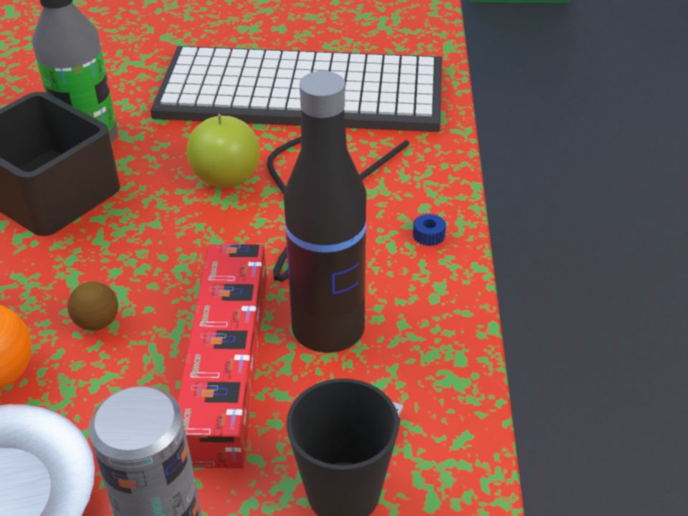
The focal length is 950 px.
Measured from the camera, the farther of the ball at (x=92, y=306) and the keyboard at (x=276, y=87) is the keyboard.
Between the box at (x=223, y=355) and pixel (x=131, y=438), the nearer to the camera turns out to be pixel (x=131, y=438).
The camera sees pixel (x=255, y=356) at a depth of 74 cm.
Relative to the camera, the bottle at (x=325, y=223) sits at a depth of 67 cm.
